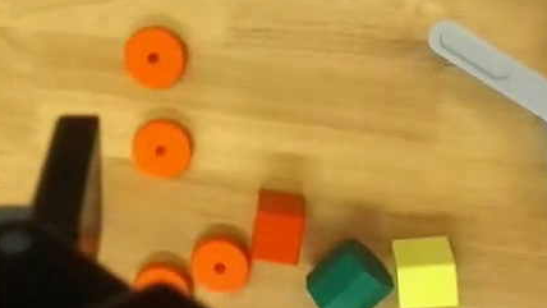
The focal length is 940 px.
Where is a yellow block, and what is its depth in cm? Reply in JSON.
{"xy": [426, 272], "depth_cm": 55.3}
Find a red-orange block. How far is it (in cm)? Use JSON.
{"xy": [279, 228], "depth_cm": 55.3}
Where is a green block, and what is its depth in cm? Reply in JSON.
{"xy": [349, 284], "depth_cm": 54.9}
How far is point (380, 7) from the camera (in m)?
0.549
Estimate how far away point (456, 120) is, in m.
0.560
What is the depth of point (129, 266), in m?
0.605
